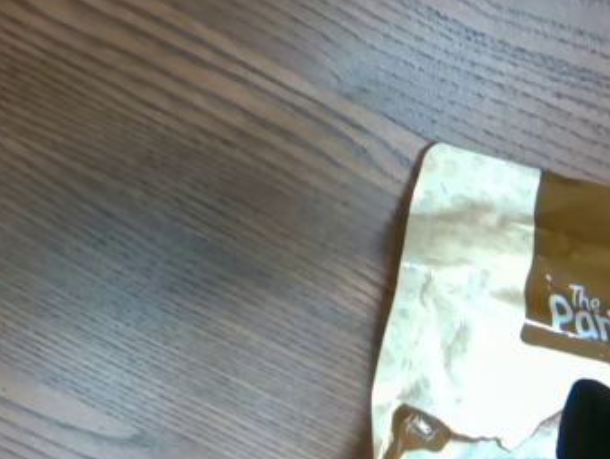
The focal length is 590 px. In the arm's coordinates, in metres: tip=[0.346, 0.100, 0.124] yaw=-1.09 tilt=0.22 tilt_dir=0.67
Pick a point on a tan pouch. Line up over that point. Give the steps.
Tan pouch: pixel (574, 279)
Where the gripper would land: (251, 211)
Error right in the picture ≈ 0.114 m
Error up in the picture ≈ -0.018 m
Picture right, in the arm's axes = (cos(yaw), sin(yaw)) = (cos(-1.09), sin(-1.09)) = (0.462, -0.887)
Picture up, in the arm's axes = (-sin(yaw), cos(yaw)) = (0.887, 0.462)
Move = error right * picture right + error up * picture up = 0.114 * (0.462, -0.887) + (-0.018) * (0.887, 0.462) = (0.037, -0.109) m
Goal = tip + move = (0.346, 0.100) + (0.037, -0.109) = (0.383, -0.009) m
Distance to move = sqrt(0.037^2 + (-0.109)^2) = 0.115 m
Lined up already (within 0.02 m)? 0.115 >= 0.02, so no
